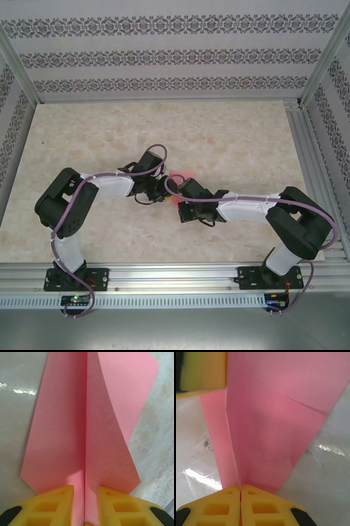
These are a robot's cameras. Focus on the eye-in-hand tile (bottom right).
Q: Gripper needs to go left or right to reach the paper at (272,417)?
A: right
